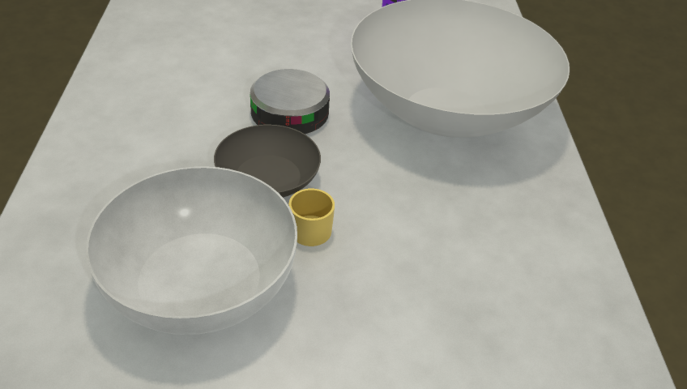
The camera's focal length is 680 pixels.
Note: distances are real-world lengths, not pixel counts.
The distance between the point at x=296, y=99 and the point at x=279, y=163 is 8 cm.
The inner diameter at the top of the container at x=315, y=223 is 4 cm.
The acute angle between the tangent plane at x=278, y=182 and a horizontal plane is 0°.
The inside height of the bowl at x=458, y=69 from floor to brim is 8 cm.
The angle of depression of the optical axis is 43°.
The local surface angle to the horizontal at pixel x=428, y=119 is 62°.
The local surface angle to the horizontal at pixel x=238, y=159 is 40°.
